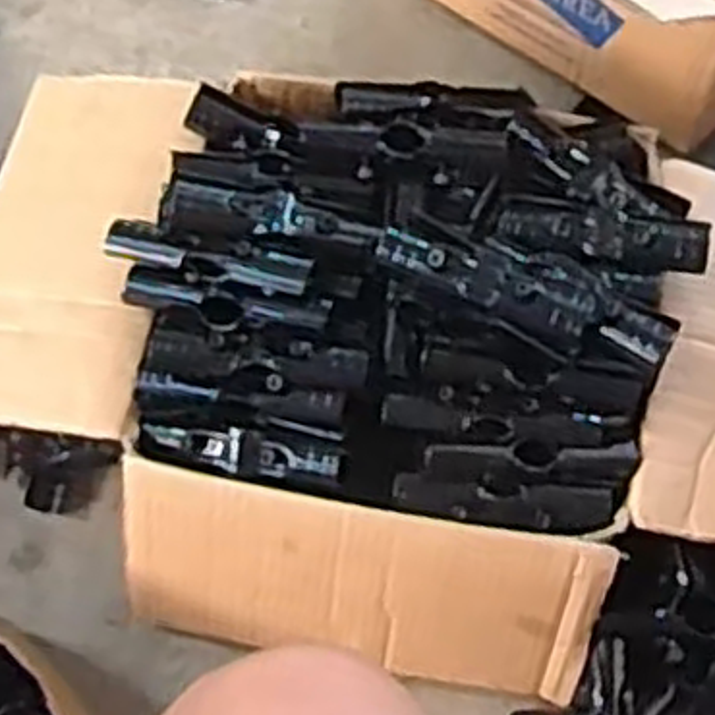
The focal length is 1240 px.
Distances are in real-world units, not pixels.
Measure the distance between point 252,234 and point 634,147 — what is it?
273 millimetres

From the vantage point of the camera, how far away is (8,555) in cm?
86.5

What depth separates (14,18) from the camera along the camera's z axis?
1.060 metres

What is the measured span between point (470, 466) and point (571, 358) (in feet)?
0.291

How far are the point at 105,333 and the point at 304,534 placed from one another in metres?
0.176

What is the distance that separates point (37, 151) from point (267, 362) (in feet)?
0.759

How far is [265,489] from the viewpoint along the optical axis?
0.766m

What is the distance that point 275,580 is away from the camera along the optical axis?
30.82 inches

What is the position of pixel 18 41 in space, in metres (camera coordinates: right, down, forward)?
(-0.283, -0.264, 1.050)

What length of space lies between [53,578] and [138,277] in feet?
0.766

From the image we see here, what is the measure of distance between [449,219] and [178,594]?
299 millimetres

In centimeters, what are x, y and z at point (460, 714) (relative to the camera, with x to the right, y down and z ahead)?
(6.9, 23.6, 81.6)

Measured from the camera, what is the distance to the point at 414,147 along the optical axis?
0.790m

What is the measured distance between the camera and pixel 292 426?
746 millimetres

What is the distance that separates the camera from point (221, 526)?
77.5 cm

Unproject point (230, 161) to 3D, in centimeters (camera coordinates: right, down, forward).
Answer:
(-8.2, -12.7, 80.8)

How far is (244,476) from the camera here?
0.757 m

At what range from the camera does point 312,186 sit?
2.646ft
